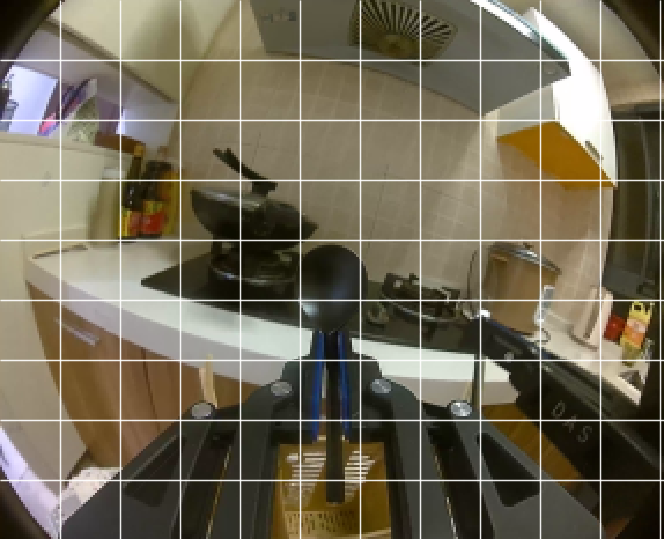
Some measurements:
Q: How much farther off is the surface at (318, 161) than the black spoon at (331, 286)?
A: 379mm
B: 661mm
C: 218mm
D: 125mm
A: B
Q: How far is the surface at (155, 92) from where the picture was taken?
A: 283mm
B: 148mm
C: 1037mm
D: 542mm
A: D
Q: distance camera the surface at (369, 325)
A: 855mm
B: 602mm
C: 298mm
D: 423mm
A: D
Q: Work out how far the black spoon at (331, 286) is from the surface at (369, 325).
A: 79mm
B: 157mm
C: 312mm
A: C
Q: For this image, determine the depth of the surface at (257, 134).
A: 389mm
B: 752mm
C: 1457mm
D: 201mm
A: B
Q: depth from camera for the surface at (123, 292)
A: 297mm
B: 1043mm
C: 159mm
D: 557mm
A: A
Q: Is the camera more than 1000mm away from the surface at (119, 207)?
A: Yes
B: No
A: B
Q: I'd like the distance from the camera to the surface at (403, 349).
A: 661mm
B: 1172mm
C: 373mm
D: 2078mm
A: C
